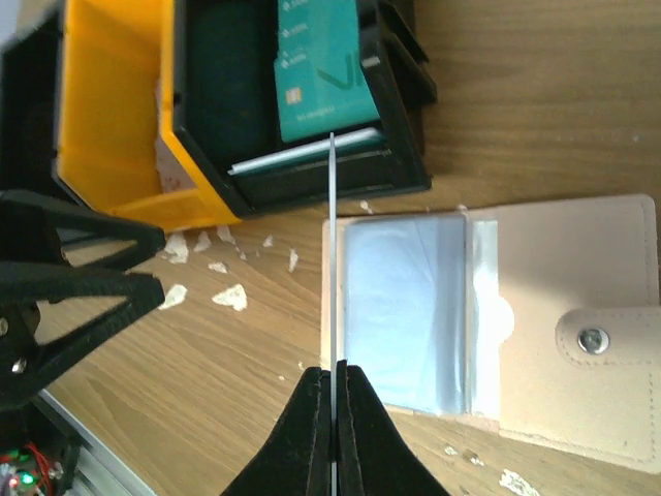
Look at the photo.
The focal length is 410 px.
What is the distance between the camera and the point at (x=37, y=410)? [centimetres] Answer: 41.0 cm
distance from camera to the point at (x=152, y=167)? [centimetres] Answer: 33.1 cm
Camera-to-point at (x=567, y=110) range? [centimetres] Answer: 18.4 cm
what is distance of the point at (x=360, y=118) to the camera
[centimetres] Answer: 23.4 cm
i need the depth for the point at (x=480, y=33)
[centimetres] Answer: 20.7 cm
